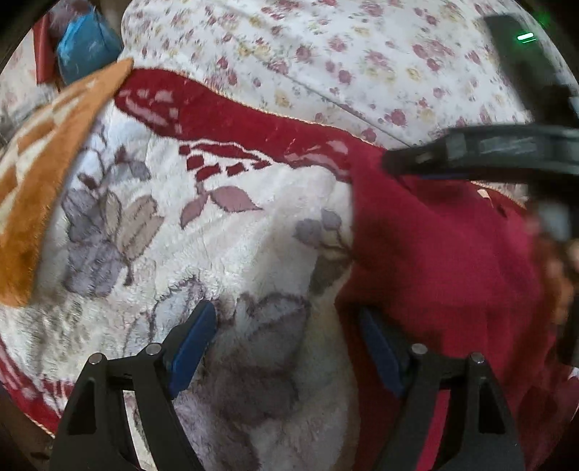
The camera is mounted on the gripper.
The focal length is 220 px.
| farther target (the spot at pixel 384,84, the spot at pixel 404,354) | spot at pixel 384,84 |
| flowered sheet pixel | 326,54 |
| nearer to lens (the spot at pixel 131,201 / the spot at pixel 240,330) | spot at pixel 240,330 |
